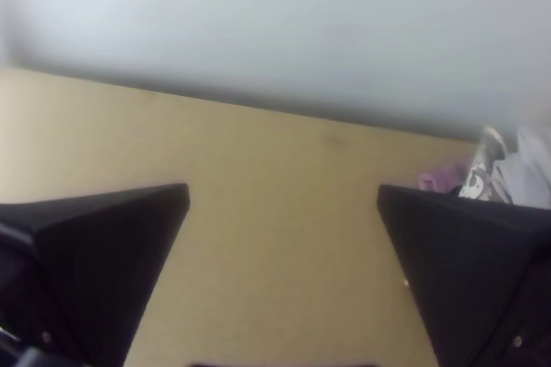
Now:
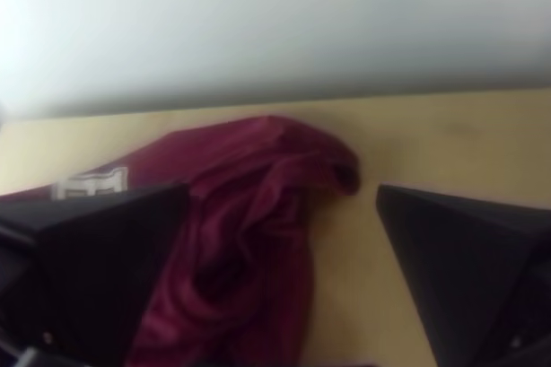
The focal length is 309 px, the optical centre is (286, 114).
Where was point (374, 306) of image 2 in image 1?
[268, 219]
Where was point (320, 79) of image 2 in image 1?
[257, 96]
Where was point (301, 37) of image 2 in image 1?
[252, 65]
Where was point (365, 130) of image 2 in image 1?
[279, 130]
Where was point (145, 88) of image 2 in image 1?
[125, 70]
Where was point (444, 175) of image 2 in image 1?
[319, 162]
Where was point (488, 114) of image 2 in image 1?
[356, 137]
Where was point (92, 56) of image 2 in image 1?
[91, 33]
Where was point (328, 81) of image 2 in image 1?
[262, 99]
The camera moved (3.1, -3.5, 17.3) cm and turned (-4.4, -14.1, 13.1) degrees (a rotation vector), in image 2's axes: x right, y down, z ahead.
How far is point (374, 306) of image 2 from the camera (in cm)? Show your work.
Match in image 1: (268, 219)
Lens distortion: too large to triangulate
Estimated depth ≈ 16.0 cm
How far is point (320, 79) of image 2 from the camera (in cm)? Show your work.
Match in image 1: (257, 96)
Lens distortion: small
Without the rotation = (257, 96) rotated by (4.4, 14.1, -13.1) degrees = (327, 70)
Disparity in y = 70 − 79 = -9 px, too small to triangulate
Estimated depth ≈ 41.0 cm
